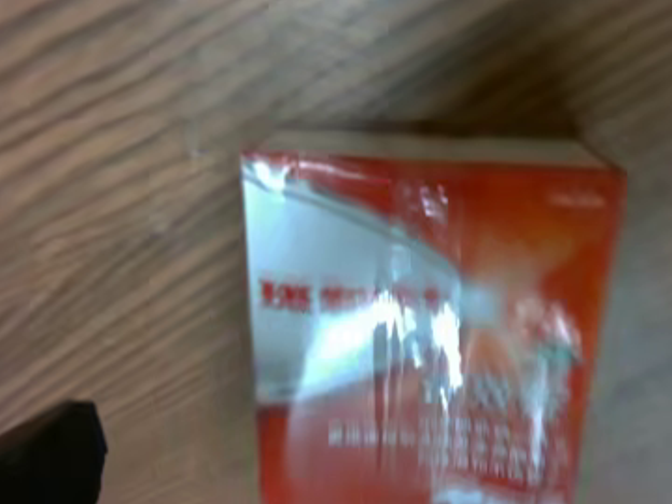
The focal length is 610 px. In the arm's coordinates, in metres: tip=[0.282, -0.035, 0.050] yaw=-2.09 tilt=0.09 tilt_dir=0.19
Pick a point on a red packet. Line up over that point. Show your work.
Red packet: pixel (432, 241)
Going straight down, the gripper lands at: (390, 340)
Offset right in the picture ≈ 0.007 m
Offset up in the picture ≈ 0.021 m
Picture right, in the arm's axes = (cos(yaw), sin(yaw)) = (cos(-2.09), sin(-2.09)) = (-0.496, -0.868)
Picture up, in the arm's axes = (-sin(yaw), cos(yaw)) = (0.868, -0.496)
Move = offset right * picture right + offset up * picture up = 0.007 * (-0.496, -0.868) + 0.021 * (0.868, -0.496) = (0.015, -0.016) m
Target = tip + move = (0.282, -0.035) + (0.015, -0.016) = (0.297, -0.051) m
Length of the move = sqrt(0.015^2 + (-0.016)^2) = 0.022 m
Lined up before moving (within 0.02 m)? 0.022 >= 0.02, so no
